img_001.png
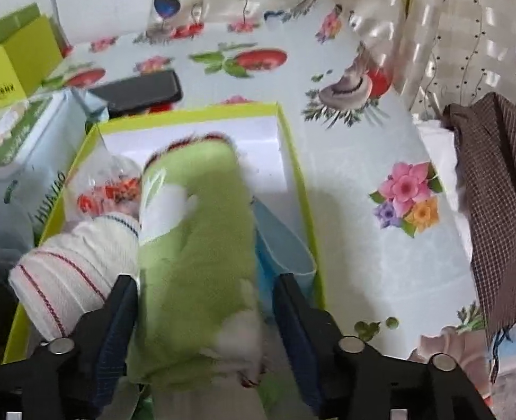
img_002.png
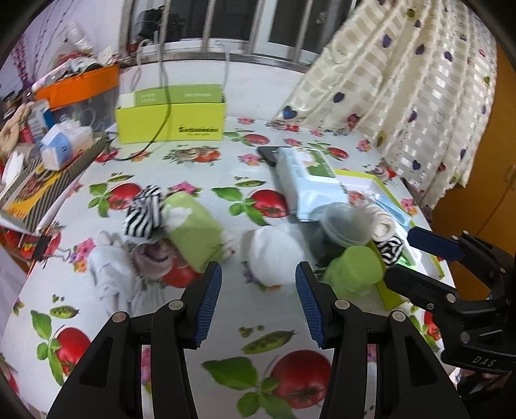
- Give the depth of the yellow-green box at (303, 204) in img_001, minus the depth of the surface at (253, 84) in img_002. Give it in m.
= -0.333
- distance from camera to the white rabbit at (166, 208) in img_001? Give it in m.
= 0.133
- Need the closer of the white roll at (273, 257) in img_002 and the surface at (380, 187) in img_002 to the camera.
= white roll at (273, 257) in img_002
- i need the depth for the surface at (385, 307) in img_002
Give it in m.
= 0.207
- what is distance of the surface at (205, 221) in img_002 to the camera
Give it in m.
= 0.223
